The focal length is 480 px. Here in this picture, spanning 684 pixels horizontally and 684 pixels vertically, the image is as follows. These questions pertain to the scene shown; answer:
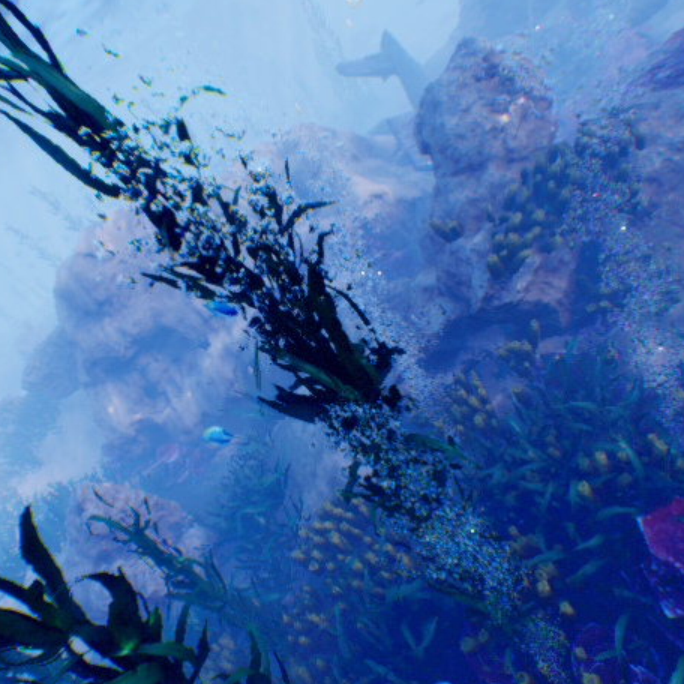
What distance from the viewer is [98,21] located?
1054 inches

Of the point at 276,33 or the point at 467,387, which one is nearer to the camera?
the point at 467,387

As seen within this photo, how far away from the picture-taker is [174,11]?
40.0 m

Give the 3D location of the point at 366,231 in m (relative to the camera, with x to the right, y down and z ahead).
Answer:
(0.60, -2.98, 13.24)

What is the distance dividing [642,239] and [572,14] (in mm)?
14385

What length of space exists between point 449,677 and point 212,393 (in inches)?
367

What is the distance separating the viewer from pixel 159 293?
43.5 ft

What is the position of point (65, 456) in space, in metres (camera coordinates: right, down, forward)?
(-10.21, 4.23, 16.61)

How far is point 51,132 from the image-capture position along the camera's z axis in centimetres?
5159

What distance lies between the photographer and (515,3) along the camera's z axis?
61.2 feet

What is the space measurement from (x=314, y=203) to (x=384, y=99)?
25478 millimetres

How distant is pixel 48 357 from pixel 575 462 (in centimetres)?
1575

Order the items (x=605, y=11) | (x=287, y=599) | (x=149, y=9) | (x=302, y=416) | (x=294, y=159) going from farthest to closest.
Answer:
(x=149, y=9) > (x=605, y=11) > (x=294, y=159) > (x=287, y=599) > (x=302, y=416)

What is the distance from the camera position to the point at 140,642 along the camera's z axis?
8.91 feet

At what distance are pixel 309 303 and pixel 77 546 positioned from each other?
1004 centimetres

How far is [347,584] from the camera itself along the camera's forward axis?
7.09 m

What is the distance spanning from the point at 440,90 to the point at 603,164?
3.01 m

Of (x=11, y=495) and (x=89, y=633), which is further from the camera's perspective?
(x=11, y=495)

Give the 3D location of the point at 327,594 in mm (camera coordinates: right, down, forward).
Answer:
(-250, 3875, 7268)

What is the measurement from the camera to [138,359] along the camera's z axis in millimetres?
13569

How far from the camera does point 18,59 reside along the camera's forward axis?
201 centimetres

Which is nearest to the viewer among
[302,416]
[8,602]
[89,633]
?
[89,633]

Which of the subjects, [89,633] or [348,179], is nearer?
[89,633]
